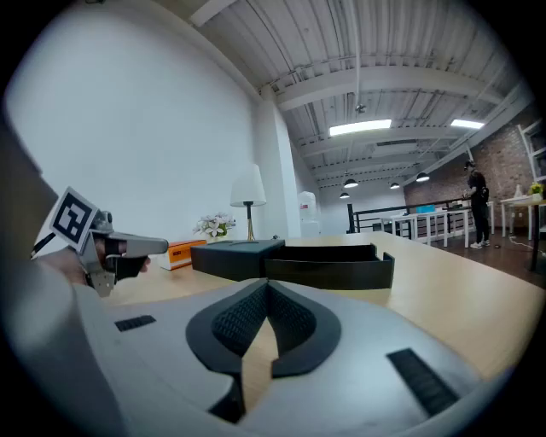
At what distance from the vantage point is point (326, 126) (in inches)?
86.71

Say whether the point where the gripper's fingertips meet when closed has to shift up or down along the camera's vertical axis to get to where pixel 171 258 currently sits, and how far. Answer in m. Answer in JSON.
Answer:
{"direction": "down", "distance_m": 0.070}

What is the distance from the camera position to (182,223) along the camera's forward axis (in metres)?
0.607

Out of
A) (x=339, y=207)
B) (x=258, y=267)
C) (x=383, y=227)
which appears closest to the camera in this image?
(x=258, y=267)

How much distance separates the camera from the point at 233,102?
1010 millimetres

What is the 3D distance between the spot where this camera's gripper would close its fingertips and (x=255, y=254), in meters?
0.136

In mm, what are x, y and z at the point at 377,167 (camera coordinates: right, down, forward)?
(3510, -1650, 3427)

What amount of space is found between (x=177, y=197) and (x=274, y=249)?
0.611 metres

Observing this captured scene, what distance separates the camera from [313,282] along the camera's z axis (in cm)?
20.1

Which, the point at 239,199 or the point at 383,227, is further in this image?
the point at 383,227

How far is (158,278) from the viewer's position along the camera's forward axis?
253 millimetres

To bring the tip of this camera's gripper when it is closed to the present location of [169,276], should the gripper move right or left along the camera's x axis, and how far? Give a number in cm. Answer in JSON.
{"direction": "left", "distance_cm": 27.4}

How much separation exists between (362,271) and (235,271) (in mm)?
244

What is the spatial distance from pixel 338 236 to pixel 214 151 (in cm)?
100.8

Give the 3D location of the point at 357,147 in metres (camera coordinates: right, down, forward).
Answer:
(2.174, -1.794, 2.708)

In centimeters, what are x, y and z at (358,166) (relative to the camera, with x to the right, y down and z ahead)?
(260.4, -151.5, 330.1)

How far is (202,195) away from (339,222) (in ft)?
13.937

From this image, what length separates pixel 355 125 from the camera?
1531 mm

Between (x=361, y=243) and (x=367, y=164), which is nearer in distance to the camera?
(x=361, y=243)

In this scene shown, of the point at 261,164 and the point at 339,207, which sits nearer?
the point at 261,164

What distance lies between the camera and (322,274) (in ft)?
0.635

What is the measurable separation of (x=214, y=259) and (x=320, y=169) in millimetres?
4213

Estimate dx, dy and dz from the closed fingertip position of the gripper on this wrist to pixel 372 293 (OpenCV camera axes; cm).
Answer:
(15.5, 5.9, 3.8)

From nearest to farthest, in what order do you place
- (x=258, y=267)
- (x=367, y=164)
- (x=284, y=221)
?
1. (x=258, y=267)
2. (x=284, y=221)
3. (x=367, y=164)

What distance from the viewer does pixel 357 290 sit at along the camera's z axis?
16.4 cm

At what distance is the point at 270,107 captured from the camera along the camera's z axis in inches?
52.06

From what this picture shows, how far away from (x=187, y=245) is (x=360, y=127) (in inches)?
100.77
